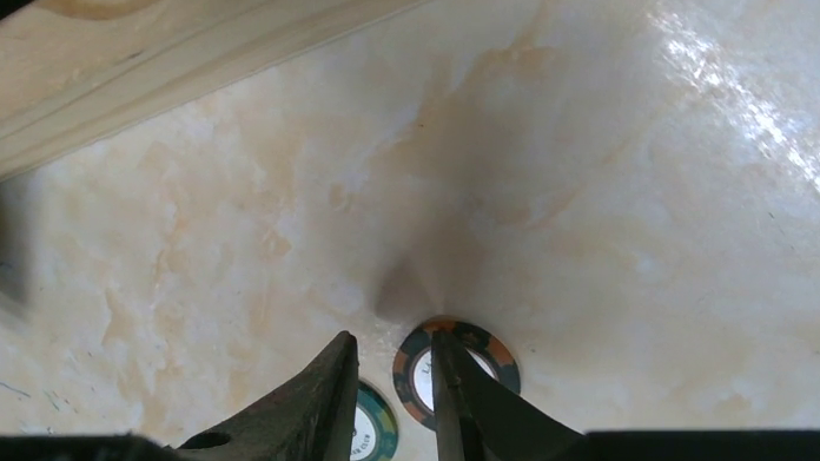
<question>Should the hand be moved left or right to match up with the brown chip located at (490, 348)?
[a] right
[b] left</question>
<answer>a</answer>
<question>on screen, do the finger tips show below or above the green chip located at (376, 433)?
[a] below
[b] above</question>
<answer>b</answer>
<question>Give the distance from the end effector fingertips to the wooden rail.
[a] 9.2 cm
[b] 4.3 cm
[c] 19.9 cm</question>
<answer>a</answer>
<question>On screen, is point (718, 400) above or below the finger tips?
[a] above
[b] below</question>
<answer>b</answer>
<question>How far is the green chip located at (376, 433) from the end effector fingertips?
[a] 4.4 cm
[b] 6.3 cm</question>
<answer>a</answer>
